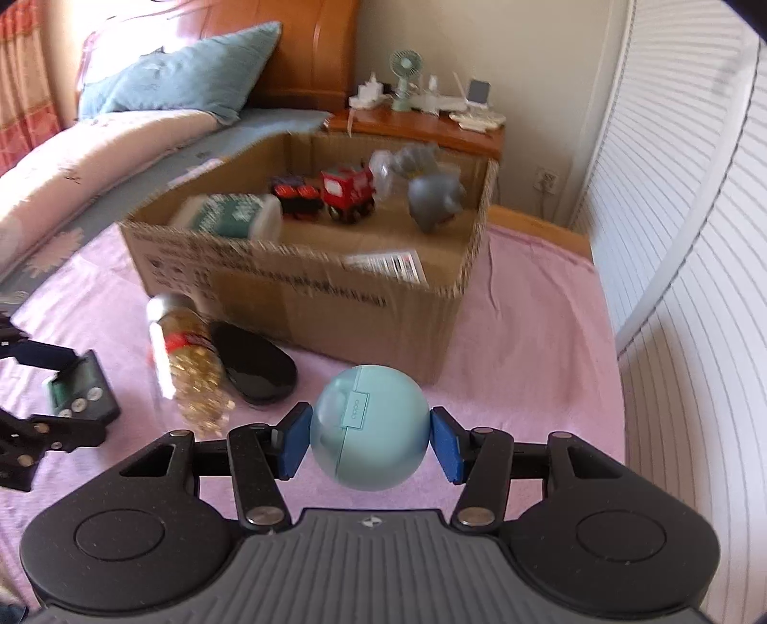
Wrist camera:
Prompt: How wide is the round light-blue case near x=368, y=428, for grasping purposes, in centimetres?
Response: 4.3 centimetres

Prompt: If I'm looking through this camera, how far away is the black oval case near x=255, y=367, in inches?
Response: 8.3 inches

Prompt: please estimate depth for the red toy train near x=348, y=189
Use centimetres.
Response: 29.3 centimetres

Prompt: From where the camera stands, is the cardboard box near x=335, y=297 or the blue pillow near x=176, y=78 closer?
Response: the cardboard box

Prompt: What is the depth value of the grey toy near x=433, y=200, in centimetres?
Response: 28.2 centimetres

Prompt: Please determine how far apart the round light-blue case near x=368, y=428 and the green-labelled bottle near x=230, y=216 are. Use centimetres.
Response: 20.3 centimetres

